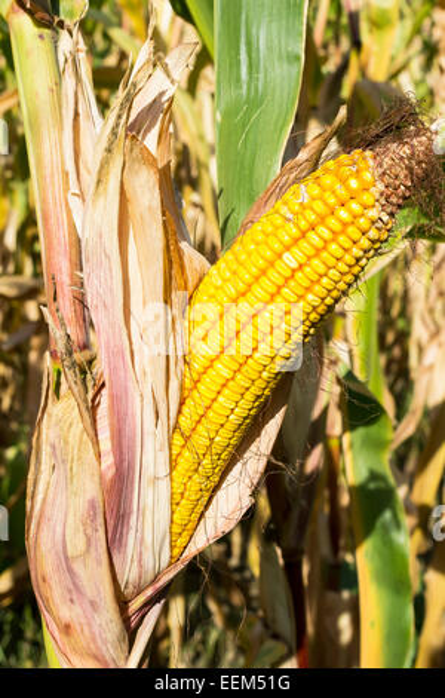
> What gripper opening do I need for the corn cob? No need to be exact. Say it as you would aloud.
Five centimetres
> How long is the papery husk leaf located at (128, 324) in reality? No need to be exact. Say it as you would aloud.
Twenty-two centimetres
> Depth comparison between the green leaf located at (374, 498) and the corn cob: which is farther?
The green leaf
